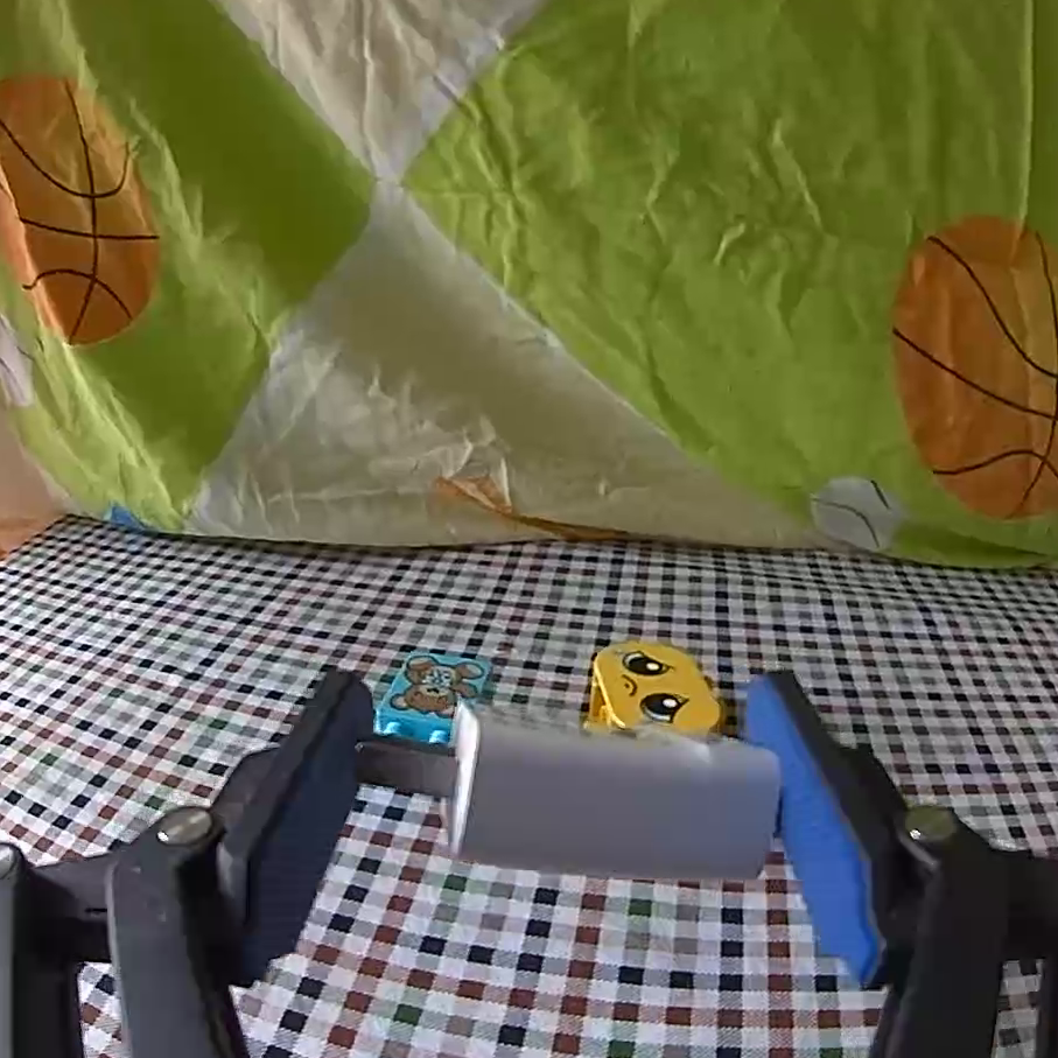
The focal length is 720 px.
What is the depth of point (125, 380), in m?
0.334
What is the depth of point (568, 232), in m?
0.312
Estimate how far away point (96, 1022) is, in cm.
12.4
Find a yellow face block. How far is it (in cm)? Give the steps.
Position in the image: (639, 680)
Edges: (591, 683), (710, 689)
Apparent size = √((710 − 591)² + (689 − 683)²) = 119 px
Physical size ≈ 4.2 cm
Depth = focal length × physical size ÷ apparent size = 720 × 4.2 ÷ 119 = 25.4 cm
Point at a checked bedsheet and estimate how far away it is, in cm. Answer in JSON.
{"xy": [464, 1038], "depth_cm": 14.4}
